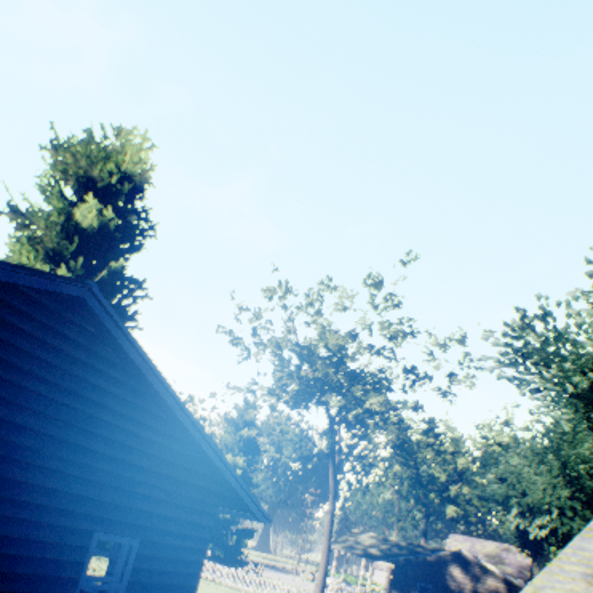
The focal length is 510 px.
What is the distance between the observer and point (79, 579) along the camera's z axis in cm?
682

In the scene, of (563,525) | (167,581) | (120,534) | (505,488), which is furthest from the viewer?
(505,488)

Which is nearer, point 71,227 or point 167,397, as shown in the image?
point 167,397

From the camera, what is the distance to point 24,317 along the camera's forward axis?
21.3 feet

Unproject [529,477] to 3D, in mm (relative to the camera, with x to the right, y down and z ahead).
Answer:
(19042, 15020, 41796)

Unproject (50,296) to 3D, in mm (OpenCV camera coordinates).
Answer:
(-3392, 19, 6853)

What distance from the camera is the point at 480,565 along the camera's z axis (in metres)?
36.6

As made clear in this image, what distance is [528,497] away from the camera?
40909mm

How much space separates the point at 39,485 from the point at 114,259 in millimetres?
16967

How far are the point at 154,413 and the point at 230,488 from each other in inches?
107

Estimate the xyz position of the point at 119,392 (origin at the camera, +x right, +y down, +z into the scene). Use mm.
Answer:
(-2842, 1537, 7801)

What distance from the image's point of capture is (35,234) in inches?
891

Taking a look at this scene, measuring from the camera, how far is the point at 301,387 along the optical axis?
36719mm

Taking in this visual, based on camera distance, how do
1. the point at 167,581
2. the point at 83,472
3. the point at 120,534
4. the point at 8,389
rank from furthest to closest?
the point at 167,581 > the point at 120,534 > the point at 83,472 > the point at 8,389

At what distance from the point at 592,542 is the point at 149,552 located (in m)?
6.70

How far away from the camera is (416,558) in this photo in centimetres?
3849

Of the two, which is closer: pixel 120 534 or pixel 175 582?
pixel 120 534

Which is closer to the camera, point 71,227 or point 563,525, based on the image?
point 71,227

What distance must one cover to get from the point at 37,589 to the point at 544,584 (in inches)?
248

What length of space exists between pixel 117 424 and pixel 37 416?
1449mm

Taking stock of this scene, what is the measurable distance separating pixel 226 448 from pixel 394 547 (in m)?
17.2

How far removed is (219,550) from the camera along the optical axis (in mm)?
40566

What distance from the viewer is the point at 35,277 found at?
20.1ft
